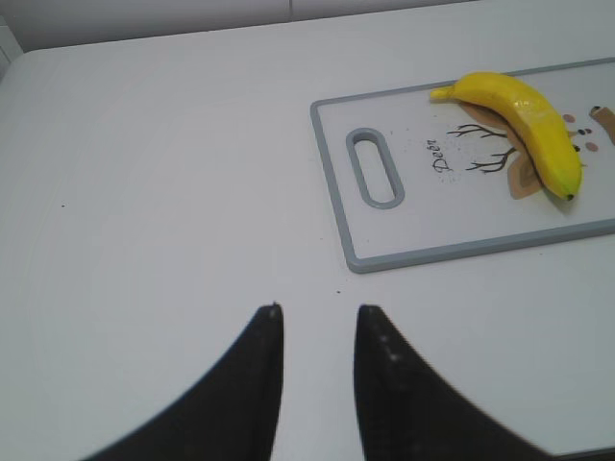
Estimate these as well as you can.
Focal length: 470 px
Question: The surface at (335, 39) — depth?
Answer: 0.620 m from the camera.

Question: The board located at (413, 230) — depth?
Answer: 0.412 m from the camera.

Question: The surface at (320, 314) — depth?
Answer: 0.373 m from the camera.

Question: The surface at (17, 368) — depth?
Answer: 0.363 m from the camera.

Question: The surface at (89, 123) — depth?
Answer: 0.546 m from the camera.

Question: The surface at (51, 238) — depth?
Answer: 0.441 m from the camera.

